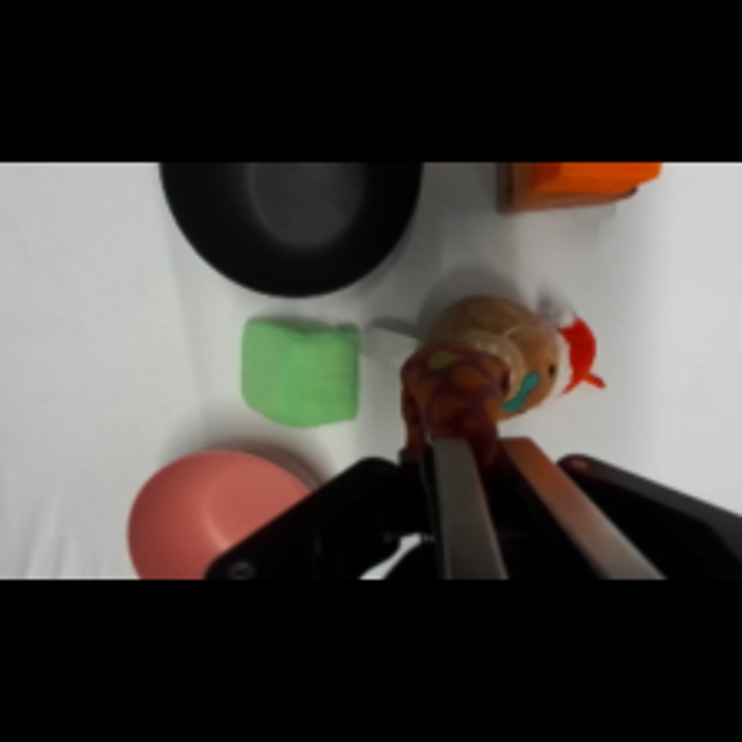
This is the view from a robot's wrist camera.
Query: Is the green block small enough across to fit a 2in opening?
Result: No.
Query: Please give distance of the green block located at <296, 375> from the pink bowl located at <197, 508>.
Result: 7.0in.
